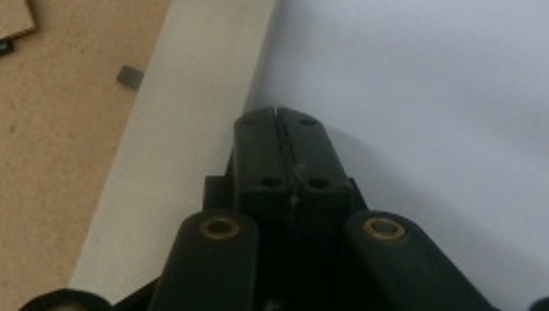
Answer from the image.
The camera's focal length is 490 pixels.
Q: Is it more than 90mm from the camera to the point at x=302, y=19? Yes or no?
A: Yes.
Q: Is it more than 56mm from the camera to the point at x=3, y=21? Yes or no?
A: Yes.
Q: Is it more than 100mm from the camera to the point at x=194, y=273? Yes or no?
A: No.
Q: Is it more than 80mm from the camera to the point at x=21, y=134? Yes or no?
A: Yes.
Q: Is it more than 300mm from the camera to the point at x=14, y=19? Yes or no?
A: No.
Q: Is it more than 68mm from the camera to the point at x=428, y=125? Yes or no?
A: Yes.
